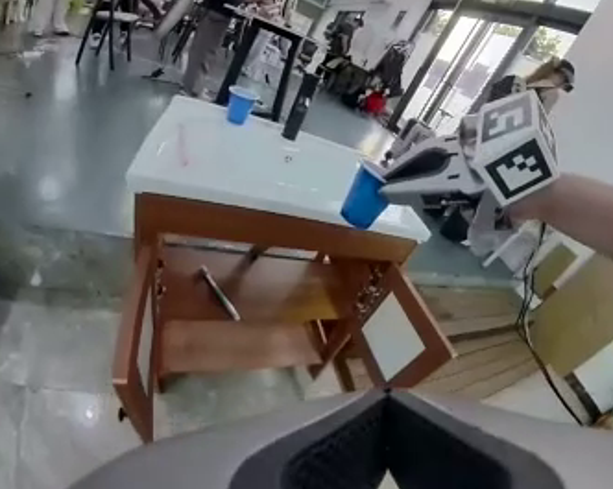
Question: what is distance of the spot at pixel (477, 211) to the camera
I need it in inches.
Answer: 10.2 in

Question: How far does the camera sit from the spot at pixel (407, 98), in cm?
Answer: 395.0 cm

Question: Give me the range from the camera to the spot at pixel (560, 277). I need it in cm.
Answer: 159.4 cm

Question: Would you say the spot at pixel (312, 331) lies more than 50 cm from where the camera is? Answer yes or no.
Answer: Yes

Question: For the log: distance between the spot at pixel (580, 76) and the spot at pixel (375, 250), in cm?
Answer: 281.1 cm

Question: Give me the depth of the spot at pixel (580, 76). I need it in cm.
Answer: 147.3 cm

